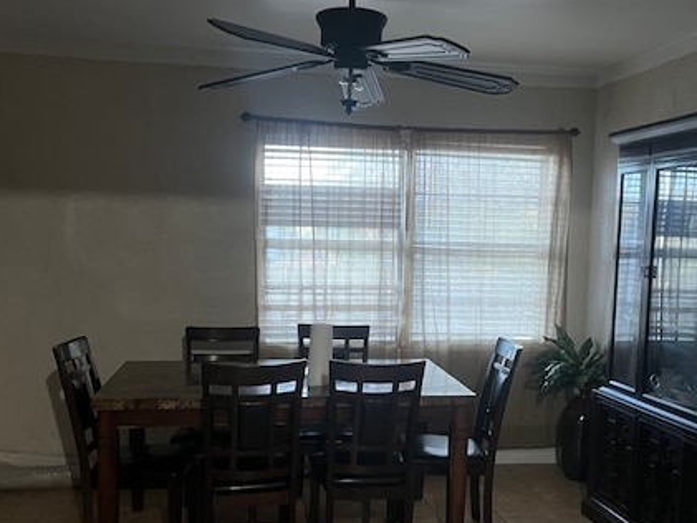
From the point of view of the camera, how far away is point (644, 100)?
4511mm

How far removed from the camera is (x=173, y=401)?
329 centimetres

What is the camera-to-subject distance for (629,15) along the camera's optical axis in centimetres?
370

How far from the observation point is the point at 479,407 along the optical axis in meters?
3.94

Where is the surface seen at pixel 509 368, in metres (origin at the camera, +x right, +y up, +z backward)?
(0.74, -0.49, -3.60)

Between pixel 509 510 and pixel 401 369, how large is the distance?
1.51 metres

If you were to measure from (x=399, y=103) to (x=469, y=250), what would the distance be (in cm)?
100

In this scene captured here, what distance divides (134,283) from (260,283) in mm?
722

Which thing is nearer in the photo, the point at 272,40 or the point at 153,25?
the point at 272,40

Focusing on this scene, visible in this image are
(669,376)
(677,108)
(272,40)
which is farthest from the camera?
(677,108)

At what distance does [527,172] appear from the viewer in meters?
4.98

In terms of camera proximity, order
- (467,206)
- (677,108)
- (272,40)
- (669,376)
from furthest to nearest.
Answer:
1. (467,206)
2. (677,108)
3. (669,376)
4. (272,40)

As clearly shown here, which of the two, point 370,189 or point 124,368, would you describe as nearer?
point 124,368

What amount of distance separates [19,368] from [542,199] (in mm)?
3288

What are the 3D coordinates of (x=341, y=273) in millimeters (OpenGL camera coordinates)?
(-37, -77, -4818)

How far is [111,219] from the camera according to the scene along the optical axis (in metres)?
4.68

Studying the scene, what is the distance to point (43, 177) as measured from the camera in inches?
182

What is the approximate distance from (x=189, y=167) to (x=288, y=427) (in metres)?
2.05

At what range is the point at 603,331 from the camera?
16.0ft

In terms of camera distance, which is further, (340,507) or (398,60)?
(340,507)

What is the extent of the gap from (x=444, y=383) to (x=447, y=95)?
203 centimetres

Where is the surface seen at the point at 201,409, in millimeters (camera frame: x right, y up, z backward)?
(-599, -606, -3259)

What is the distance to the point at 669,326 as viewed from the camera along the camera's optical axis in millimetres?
3527
